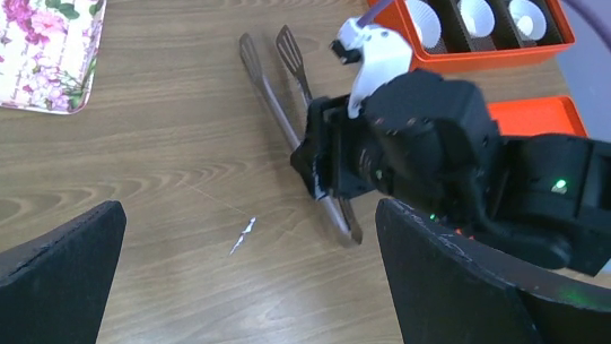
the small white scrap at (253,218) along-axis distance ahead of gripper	17.1 centimetres
